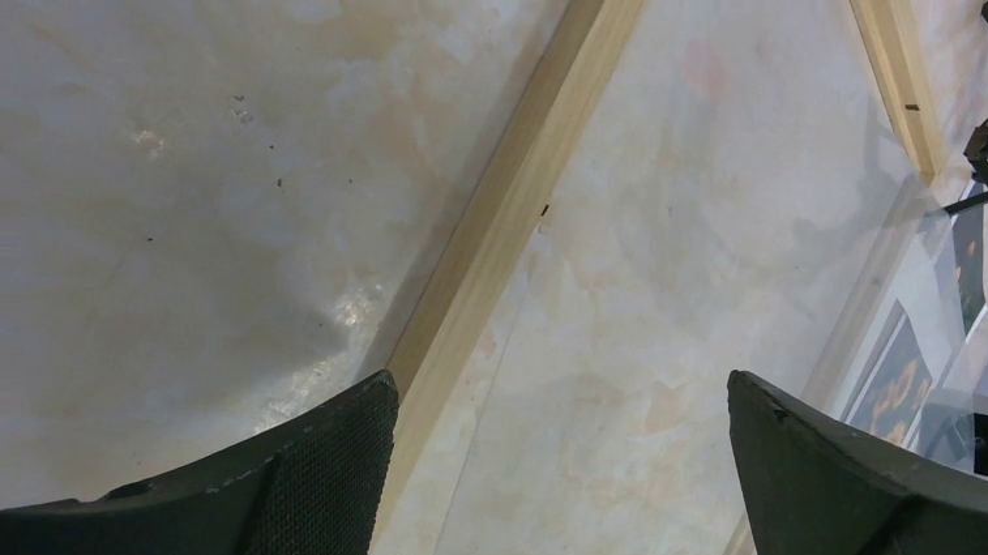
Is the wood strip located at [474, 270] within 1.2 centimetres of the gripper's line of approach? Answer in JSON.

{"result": false}

